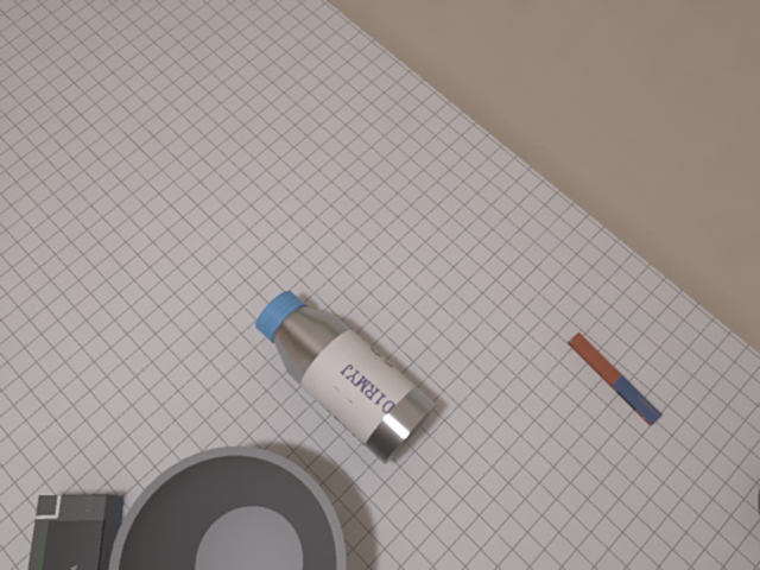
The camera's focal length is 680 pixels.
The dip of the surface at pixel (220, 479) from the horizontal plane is 67 degrees.
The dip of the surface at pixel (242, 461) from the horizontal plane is 78 degrees.
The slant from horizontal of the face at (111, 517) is 89 degrees.
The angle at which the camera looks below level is 70 degrees.
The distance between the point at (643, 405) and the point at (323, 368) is 18.9 centimeters.
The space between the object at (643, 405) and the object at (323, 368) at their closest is 9.4 centimeters.
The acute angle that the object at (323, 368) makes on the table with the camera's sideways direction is 42 degrees.
